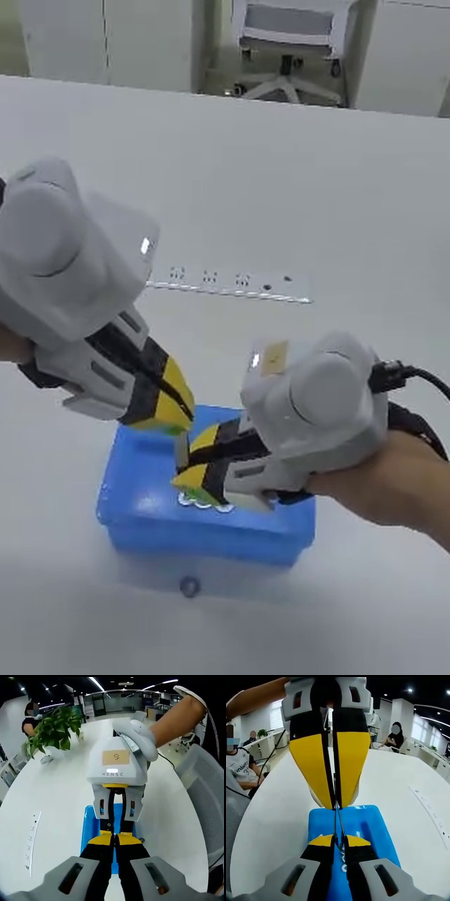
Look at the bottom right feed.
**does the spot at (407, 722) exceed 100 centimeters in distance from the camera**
Yep.

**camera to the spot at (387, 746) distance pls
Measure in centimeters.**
About 187.1 centimeters.

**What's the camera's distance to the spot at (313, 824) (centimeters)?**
About 15.1 centimeters.

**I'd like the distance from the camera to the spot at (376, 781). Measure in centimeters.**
About 32.8 centimeters.

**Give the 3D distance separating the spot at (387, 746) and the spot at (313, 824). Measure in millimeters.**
About 2309 millimeters.

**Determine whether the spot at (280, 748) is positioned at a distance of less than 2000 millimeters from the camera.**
Nope.

